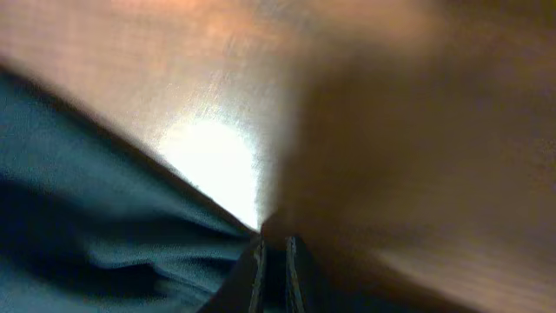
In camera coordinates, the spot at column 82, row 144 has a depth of 0.098 metres.
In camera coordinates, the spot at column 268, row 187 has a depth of 0.093 metres.
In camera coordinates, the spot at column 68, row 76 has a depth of 0.094 metres.
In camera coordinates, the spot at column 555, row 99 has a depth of 0.075 metres.
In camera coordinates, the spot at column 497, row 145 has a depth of 0.079 metres.
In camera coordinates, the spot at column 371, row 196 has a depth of 0.089 metres.
